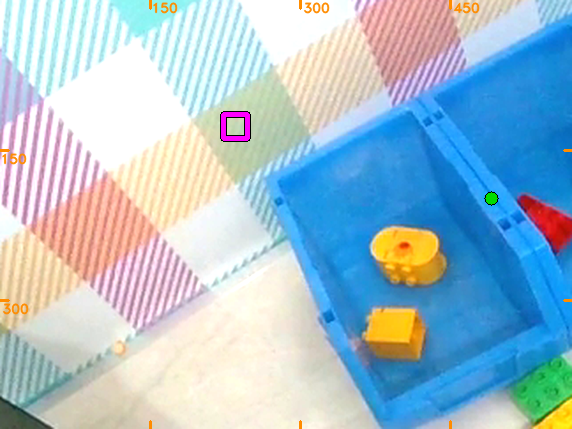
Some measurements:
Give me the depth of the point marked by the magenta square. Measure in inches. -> 25.7 inches
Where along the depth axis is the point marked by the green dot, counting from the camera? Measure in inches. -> 19.9 inches
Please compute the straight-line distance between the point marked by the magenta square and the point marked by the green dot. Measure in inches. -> 10.0 inches
